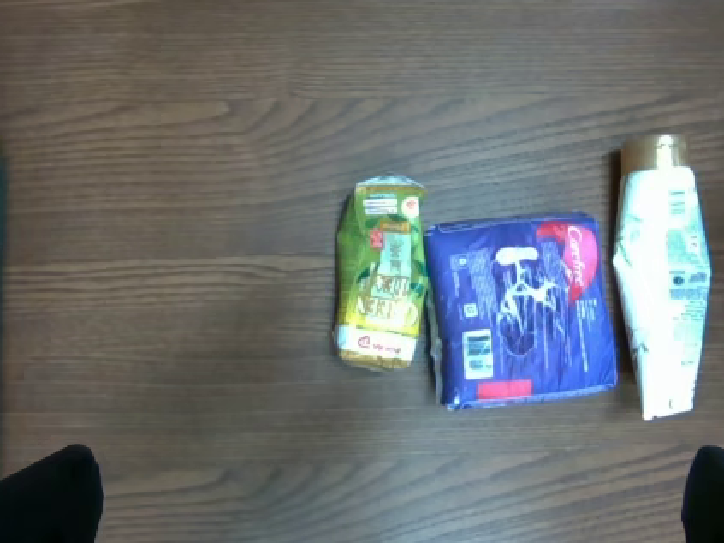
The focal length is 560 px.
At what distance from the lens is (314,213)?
0.438m

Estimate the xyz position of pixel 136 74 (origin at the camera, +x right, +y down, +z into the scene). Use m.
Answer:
(-0.178, -0.155, 0.444)

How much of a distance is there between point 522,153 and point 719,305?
0.202m

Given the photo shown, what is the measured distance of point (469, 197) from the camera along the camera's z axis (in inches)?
17.32

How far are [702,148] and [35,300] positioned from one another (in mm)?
544

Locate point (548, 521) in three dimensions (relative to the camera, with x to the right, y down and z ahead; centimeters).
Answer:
(14.6, 19.6, 42.6)

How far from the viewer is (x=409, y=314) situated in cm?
39.2

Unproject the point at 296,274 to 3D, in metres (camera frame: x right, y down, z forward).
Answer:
(-0.050, 0.003, 0.435)

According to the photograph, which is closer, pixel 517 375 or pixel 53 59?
pixel 517 375

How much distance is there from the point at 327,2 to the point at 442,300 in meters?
0.258

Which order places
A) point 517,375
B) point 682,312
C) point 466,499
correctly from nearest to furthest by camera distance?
point 517,375
point 682,312
point 466,499

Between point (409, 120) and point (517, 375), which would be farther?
point (409, 120)

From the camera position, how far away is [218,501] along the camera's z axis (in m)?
0.424

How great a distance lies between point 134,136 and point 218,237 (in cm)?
10.4

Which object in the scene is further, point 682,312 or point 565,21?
point 565,21

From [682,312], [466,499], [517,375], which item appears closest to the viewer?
[517,375]

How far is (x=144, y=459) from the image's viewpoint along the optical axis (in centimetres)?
42.5

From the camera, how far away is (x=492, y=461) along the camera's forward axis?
428 millimetres

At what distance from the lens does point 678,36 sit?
45.0 cm

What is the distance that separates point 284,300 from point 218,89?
0.175 metres

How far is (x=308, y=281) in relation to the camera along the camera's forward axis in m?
0.435

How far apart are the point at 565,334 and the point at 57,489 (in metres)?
0.343

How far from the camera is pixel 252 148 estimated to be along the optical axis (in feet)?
1.448
